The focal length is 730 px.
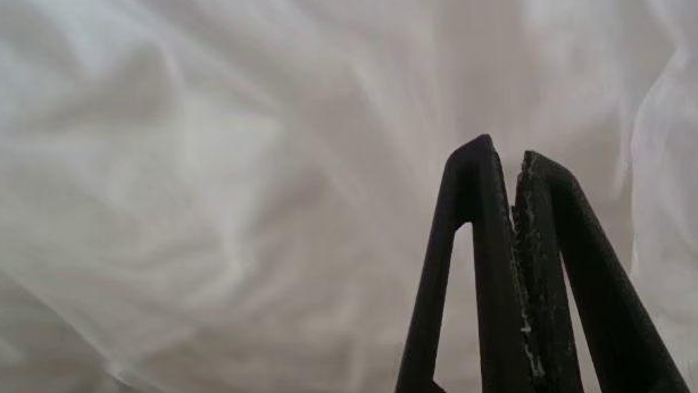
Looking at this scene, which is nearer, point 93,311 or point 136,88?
point 136,88

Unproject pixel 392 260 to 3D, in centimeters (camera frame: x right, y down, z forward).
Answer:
(1.9, 2.8, 31.7)

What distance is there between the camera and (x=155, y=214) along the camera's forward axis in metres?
0.34

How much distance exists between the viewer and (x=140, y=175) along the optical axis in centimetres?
33.9

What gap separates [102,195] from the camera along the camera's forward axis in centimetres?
34.5

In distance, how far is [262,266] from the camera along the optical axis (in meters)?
0.33

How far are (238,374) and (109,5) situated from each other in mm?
186

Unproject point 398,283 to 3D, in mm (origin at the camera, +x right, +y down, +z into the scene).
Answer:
(22, 38, 321)

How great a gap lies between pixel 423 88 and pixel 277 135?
6.4cm

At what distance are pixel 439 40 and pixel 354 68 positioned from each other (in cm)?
3.6

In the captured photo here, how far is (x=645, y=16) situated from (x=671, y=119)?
0.04 metres

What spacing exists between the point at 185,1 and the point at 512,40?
138mm

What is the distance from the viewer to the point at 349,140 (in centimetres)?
30.5

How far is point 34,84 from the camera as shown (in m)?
0.35

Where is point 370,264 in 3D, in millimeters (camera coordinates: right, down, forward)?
(10, 29, 319)

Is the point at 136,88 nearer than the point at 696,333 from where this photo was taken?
No

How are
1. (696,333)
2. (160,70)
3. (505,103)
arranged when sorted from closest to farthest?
(696,333) < (505,103) < (160,70)

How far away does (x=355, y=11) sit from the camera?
0.30 metres

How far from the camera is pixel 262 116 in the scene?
31.6 cm

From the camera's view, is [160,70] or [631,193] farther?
[160,70]

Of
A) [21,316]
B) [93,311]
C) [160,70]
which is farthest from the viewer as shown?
[21,316]

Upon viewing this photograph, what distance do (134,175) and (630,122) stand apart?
0.21m

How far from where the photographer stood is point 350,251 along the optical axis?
1.048 feet
